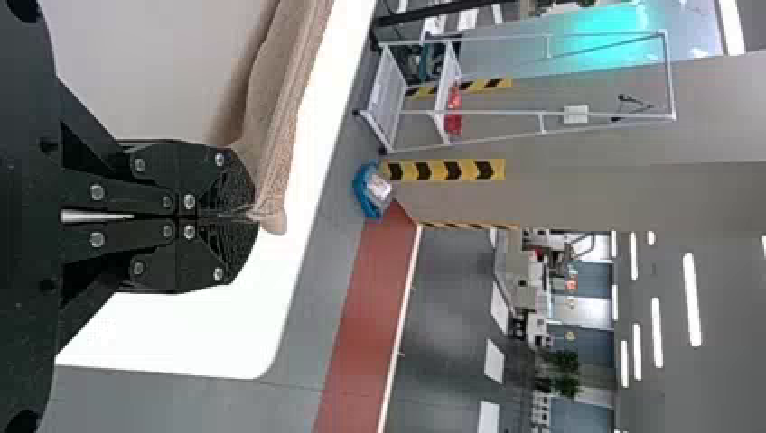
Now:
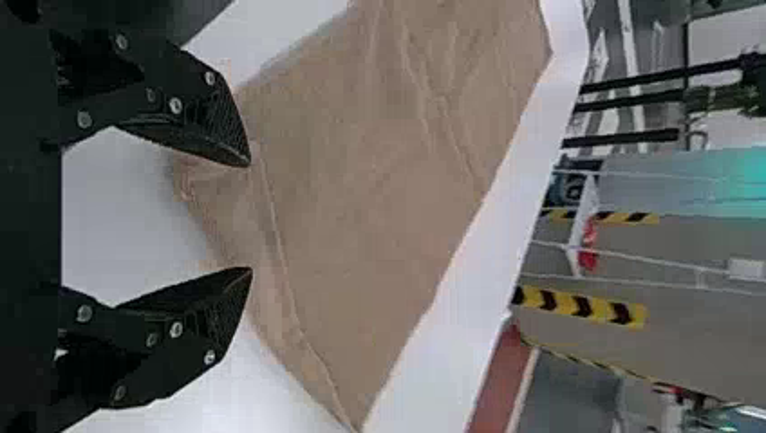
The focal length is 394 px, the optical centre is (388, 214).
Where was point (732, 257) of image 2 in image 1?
[566, 105]
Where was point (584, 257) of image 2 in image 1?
[450, 122]
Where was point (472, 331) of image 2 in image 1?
[307, 104]
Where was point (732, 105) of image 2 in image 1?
out of view
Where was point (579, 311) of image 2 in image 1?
[449, 175]
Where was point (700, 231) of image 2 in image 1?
[543, 88]
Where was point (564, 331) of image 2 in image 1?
[440, 197]
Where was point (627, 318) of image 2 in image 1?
[491, 173]
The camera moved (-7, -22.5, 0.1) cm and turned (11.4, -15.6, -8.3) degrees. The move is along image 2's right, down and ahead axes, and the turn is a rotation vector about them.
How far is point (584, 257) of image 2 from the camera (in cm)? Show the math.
In image 1: (450, 122)
Lens distortion: small
Without the rotation = (450, 122) rotated by (-11.4, 15.6, 8.3) degrees = (573, 216)
Shift in y = 216 − 257 = -41 px
Pixels from centre = 216 − 214 = 2 px
Depth = (focal length × move down − pixels from centre × move ahead) / shift = (394 × (-22.5) − 2 × 0.1) / (-41) = (-8865 − 0.2) / (-41) = -8865.2 / (-41) = 216.2 cm
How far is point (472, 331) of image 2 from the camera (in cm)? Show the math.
In image 1: (307, 104)
Lens distortion: small
Without the rotation = (307, 104) rotated by (-11.4, 15.6, 8.3) degrees = (427, 184)
Shift in y = 184 − 331 = -147 px
Pixels from centre = 184 − 214 = -30 px
Depth = (focal length × move down − pixels from centre × move ahead) / shift = (394 × (-22.5) − (-30) × 0.1) / (-147) = (-8865 − (-3)) / (-147) = -8862 / (-147) = 60.3 cm
